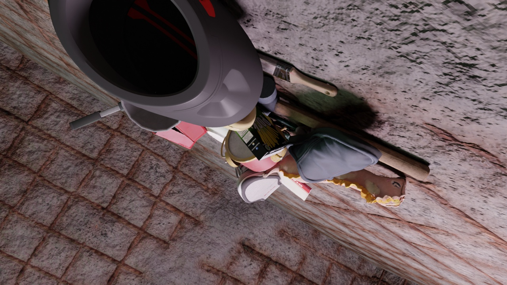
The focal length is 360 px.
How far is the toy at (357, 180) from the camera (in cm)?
74.5
